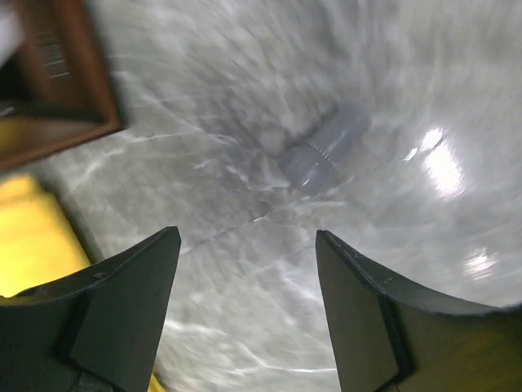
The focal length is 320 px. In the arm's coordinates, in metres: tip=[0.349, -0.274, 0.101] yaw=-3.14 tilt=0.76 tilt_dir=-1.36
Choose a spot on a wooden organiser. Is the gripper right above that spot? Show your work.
Wooden organiser: at (59, 100)
Spot straight below the gripper: (275, 206)
Error right in the image ≈ -0.123 m
Error up in the image ≈ 0.068 m
Image right, in the arm's axes = (cos(yaw), sin(yaw)) = (cos(-3.14), sin(-3.14)) = (-1.000, -0.002)
Image up, in the arm's axes = (-sin(yaw), cos(yaw)) = (0.002, -1.000)
Move = error right × image right + error up × image up = -0.123 × (-1.000, -0.002) + 0.068 × (0.002, -1.000) = (0.123, -0.068) m
Target = tip + move = (0.349, -0.274) + (0.123, -0.068) = (0.472, -0.342) m
Distance to move = √(0.123² + (-0.068)²) = 0.141 m
Lined up (within 0.02 m)? 0.141 ≥ 0.02, so no
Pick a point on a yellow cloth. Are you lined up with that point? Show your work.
Yellow cloth: at (41, 248)
Spot straight below the gripper: (275, 206)
Error right in the image ≈ -0.172 m
Error up in the image ≈ -0.035 m
Image right, in the arm's axes = (cos(yaw), sin(yaw)) = (cos(-3.14), sin(-3.14)) = (-1.000, -0.002)
Image up, in the arm's axes = (-sin(yaw), cos(yaw)) = (0.002, -1.000)
Move = error right × image right + error up × image up = -0.172 × (-1.000, -0.002) + (-0.035) × (0.002, -1.000) = (0.172, 0.035) m
Target = tip + move = (0.349, -0.274) + (0.172, 0.035) = (0.521, -0.239) m
Distance to move = √(0.172² + 0.035²) = 0.176 m
Lined up (within 0.02 m)? 0.176 ≥ 0.02, so no
